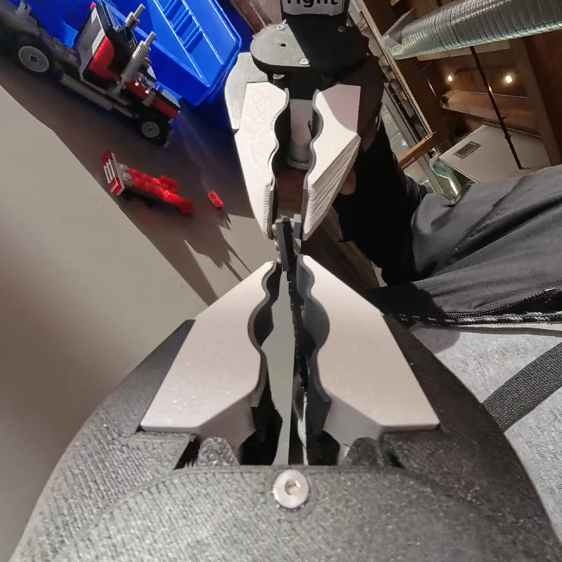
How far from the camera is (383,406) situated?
0.216 feet

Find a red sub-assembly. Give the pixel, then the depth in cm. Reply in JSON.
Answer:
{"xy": [145, 185], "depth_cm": 21.4}

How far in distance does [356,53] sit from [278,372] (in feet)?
0.738

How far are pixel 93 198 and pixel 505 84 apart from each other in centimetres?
642.4

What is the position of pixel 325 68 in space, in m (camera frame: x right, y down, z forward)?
(0.027, -0.126, 0.179)

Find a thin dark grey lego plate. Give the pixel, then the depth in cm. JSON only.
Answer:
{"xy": [286, 245], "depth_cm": 13.8}

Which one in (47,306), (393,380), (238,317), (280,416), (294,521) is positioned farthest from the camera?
(280,416)

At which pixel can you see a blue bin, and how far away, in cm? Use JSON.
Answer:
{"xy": [175, 19], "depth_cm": 34.6}

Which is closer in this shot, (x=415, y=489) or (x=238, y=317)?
(x=415, y=489)

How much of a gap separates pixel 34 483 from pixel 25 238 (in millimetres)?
104

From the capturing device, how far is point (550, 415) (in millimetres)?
145

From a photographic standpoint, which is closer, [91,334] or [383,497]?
[383,497]

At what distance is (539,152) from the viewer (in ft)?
14.982

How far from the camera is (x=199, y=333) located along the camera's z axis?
0.089 meters

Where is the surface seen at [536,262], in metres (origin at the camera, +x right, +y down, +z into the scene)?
(0.189, -0.013, 0.210)

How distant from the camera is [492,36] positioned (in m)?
2.807

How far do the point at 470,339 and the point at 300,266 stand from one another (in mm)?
145

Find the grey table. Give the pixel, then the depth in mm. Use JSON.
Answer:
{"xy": [55, 282], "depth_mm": 140}

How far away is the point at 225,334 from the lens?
0.290ft

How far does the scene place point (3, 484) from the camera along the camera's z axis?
0.301 ft

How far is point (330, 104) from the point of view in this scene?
0.168m
